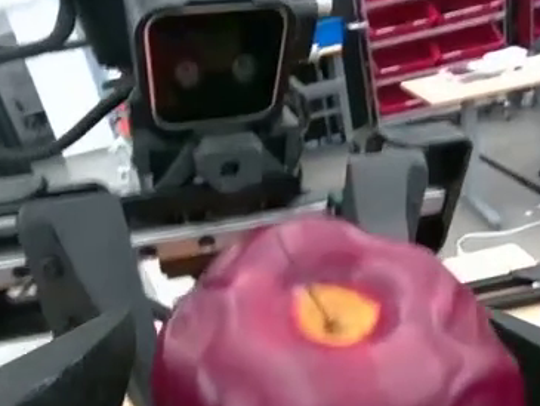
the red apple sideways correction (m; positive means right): 0.001
